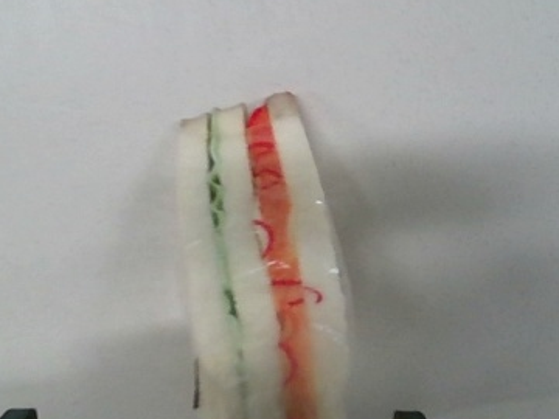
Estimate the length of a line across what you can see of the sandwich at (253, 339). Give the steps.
Real size ≈ 4.9 cm
Endpoints: (191, 345), (347, 331)
Apparent size = √((347 - 191)² + (345 - 331)²) = 157 px
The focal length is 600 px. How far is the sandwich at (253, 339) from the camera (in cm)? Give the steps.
Depth = focal length × real size / apparent size = 600 × 4.9 / 157 = 18.7 cm
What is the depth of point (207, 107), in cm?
24.1
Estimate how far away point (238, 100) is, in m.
0.24
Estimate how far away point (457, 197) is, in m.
0.25
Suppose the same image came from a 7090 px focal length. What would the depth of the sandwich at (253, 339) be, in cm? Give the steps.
Depth = focal length × real size / apparent size = 7090 × 4.9 / 157 = 221.3 cm
